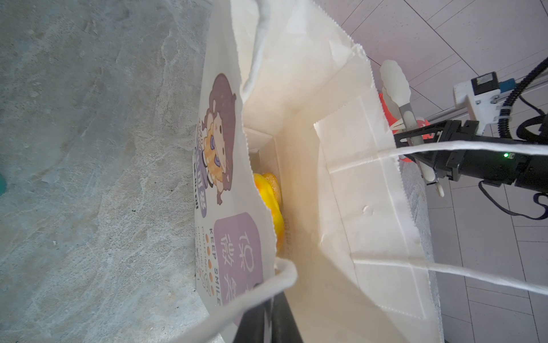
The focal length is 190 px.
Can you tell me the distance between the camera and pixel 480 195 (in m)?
0.644

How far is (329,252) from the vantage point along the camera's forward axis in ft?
0.752

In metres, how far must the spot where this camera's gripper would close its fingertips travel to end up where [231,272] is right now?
0.041

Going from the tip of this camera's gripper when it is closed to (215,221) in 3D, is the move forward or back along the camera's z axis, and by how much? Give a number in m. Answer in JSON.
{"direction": "forward", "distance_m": 0.062}

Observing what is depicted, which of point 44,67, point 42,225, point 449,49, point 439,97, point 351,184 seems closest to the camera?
point 351,184

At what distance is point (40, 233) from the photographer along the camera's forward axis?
0.235m

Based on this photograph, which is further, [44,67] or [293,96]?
[44,67]

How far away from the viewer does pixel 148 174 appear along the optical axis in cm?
30.0

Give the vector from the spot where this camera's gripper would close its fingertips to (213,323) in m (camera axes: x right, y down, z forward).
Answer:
(-0.022, 0.007, -0.013)

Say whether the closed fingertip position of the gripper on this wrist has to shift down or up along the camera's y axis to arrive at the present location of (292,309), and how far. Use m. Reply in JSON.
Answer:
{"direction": "down", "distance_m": 0.106}

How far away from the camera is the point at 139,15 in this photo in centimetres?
33.7

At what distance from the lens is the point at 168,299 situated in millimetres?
284

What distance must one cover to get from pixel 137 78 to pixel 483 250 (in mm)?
1028

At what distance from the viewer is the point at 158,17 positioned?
1.155ft

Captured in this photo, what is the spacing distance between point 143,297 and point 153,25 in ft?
1.387

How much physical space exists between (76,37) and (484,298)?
118.6 centimetres

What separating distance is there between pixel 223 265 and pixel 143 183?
8.84 inches

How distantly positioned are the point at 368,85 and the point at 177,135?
29.3 centimetres

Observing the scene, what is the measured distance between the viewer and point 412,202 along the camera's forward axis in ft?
2.119

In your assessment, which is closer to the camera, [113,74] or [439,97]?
[113,74]

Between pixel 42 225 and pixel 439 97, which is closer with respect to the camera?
pixel 42 225

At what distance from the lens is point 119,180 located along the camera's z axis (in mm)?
282

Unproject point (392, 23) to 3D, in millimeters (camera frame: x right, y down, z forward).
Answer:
(313, -363, 479)

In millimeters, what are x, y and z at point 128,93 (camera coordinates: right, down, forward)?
(-223, -128, 307)

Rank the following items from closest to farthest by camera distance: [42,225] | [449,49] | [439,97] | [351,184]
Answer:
[351,184] < [42,225] < [449,49] < [439,97]

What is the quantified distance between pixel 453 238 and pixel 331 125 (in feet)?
2.635

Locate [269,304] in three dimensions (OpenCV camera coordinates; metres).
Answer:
(0.001, 0.047, 0.077)
